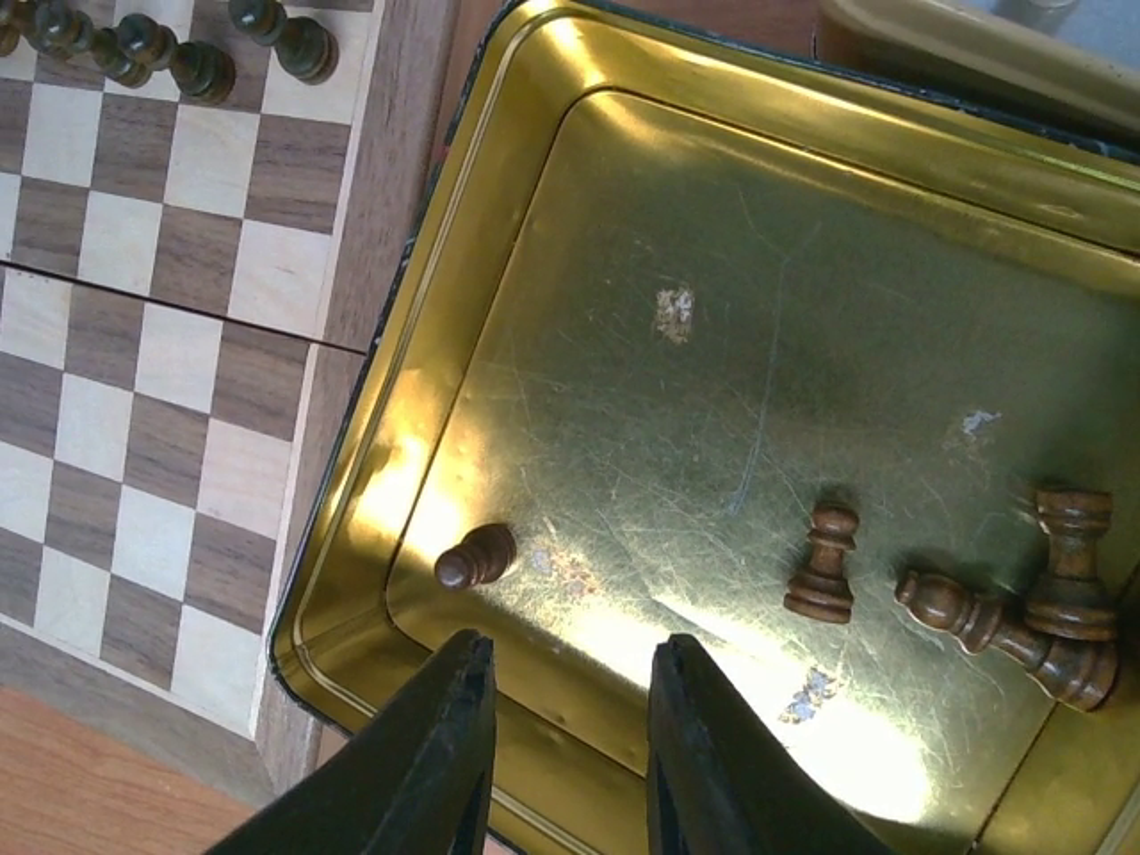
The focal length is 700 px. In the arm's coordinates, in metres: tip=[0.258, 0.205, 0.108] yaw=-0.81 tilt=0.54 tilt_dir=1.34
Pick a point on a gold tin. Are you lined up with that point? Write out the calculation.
Gold tin: at (722, 285)
Where the gripper would land: (693, 534)
Error right in the picture: about 0.008 m
Error up in the picture: about 0.064 m
Picture right, in the arm's axes = (cos(yaw), sin(yaw)) = (cos(-0.81), sin(-0.81)) = (0.689, -0.724)
Picture up, in the arm's axes = (-sin(yaw), cos(yaw)) = (0.724, 0.689)
Move = error right * picture right + error up * picture up = 0.008 * (0.689, -0.724) + 0.064 * (0.724, 0.689) = (0.052, 0.038) m
Goal = tip + move = (0.258, 0.205) + (0.052, 0.038) = (0.310, 0.243) m
Distance to move = sqrt(0.052^2 + 0.038^2) = 0.064 m
Lined up (within 0.02 m)? 0.064 >= 0.02, so no
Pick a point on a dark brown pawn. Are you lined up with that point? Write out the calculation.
Dark brown pawn: at (816, 595)
Where the gripper would land: (693, 534)
Error right in the picture: about 0.031 m
Error up in the picture: about -0.011 m
Picture right, in the arm's axes = (cos(yaw), sin(yaw)) = (cos(-0.81), sin(-0.81)) = (0.689, -0.724)
Picture up, in the arm's axes = (-sin(yaw), cos(yaw)) = (0.724, 0.689)
Move = error right * picture right + error up * picture up = 0.031 * (0.689, -0.724) + (-0.011) * (0.724, 0.689) = (0.013, -0.030) m
Goal = tip + move = (0.258, 0.205) + (0.013, -0.030) = (0.271, 0.175) m
Distance to move = sqrt(0.013^2 + (-0.030)^2) = 0.033 m
Lined up (within 0.02 m)? 0.033 >= 0.02, so no
